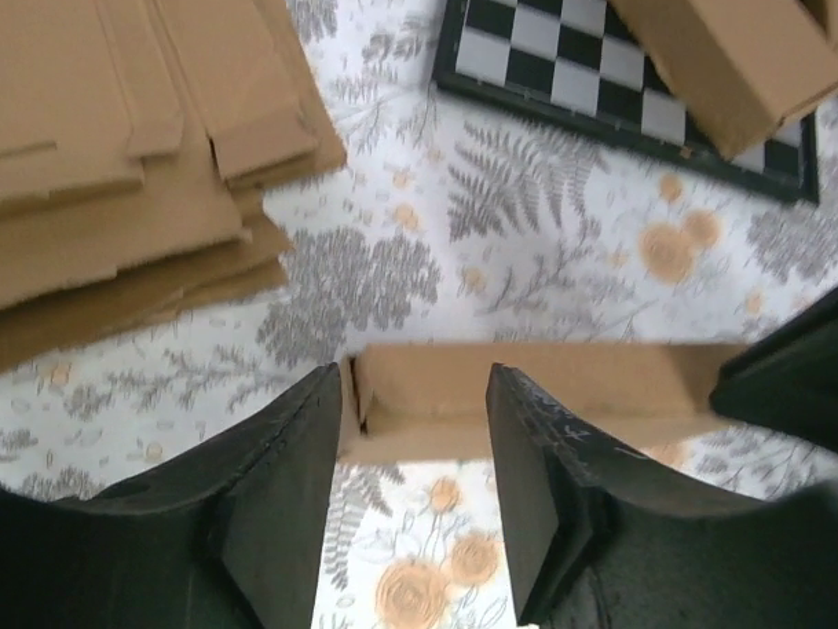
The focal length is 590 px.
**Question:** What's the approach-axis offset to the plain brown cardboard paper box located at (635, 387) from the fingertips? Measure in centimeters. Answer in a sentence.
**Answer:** Ignoring sideways offset, the plain brown cardboard paper box located at (635, 387) is ahead of the fingertips along the tool axis by 4.6 centimeters.

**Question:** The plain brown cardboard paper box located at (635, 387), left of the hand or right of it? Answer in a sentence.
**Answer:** The lateral correction needed for the plain brown cardboard paper box located at (635, 387) is to the right.

